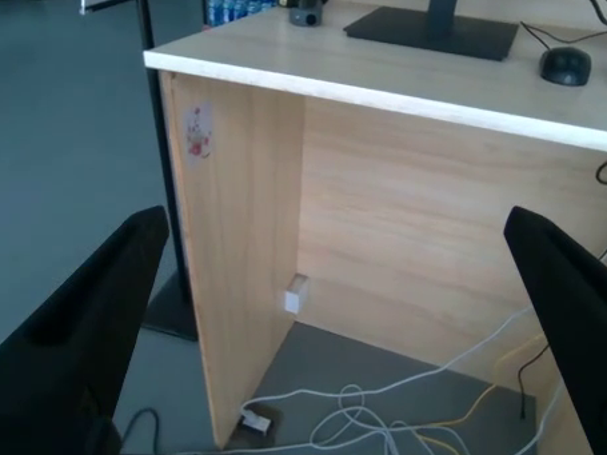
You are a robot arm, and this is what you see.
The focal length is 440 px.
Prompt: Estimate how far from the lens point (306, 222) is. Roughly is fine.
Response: Approximately 1122 millimeters.

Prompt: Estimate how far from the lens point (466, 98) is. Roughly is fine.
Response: Approximately 438 millimeters.

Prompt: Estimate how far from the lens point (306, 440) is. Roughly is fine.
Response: Approximately 1070 millimeters.

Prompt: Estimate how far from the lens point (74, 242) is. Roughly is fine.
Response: Approximately 1707 millimeters.

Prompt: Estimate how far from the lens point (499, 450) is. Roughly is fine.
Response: Approximately 1048 millimeters.

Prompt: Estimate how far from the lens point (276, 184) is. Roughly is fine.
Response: Approximately 936 millimeters.

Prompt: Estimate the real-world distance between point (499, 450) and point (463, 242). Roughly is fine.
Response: Approximately 529 millimeters.

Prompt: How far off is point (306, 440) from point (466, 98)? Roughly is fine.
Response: Approximately 931 millimeters.

